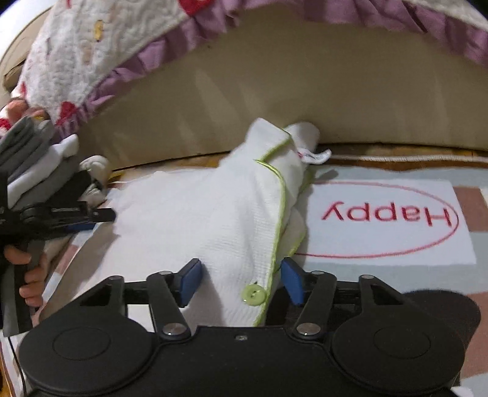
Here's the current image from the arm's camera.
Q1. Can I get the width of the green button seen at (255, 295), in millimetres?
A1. About 14 mm

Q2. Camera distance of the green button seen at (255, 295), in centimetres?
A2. About 12.5 cm

